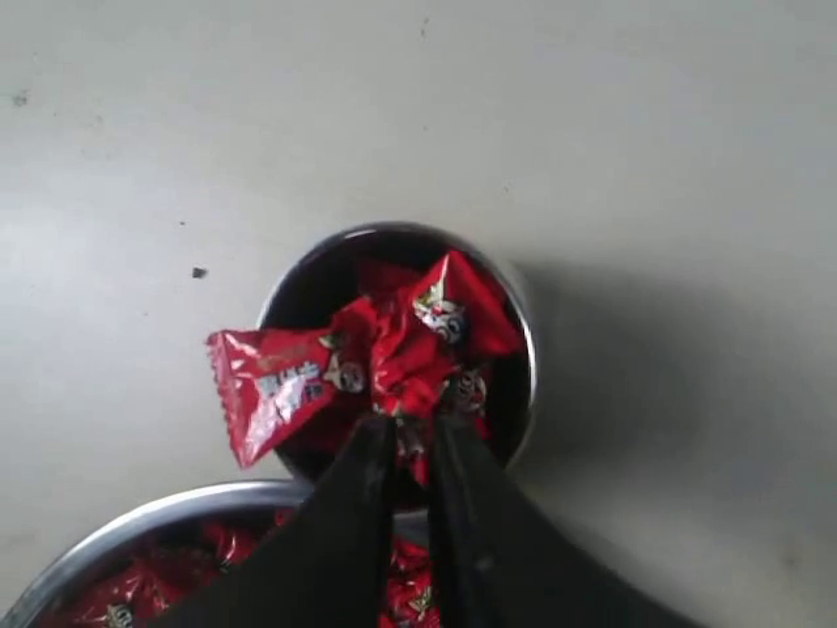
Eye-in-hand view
Prompt: In the wrist view, how should the gripper be shifted to sit in line with the cup located at (523, 329) (millimeters)?
Response: 24 mm right; 14 mm up

Prompt: Along the tool's pointing axis, how far past the tip is the cup located at (523, 329) (millimeters)?
Response: 27 mm

